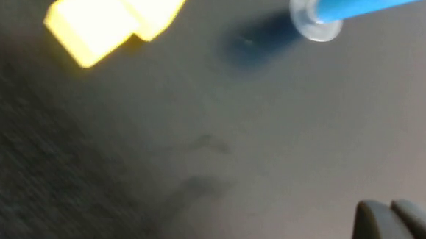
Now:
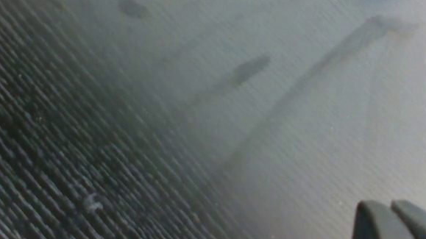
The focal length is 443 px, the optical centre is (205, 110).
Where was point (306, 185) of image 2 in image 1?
out of view
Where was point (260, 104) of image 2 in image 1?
out of view
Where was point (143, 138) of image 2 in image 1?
out of view
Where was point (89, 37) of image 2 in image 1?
out of view
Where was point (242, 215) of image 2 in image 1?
out of view
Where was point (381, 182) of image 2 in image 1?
out of view
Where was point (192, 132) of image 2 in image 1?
out of view
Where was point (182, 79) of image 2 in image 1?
out of view
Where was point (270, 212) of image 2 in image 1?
out of view
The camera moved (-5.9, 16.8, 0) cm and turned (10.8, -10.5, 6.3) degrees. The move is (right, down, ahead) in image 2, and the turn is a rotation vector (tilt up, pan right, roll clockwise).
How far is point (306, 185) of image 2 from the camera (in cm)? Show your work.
Match in image 1: out of view, so can't triangulate
Depth ≈ 24.5 cm
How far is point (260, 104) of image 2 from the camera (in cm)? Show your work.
Match in image 1: out of view, so can't triangulate
Depth ≈ 24.7 cm
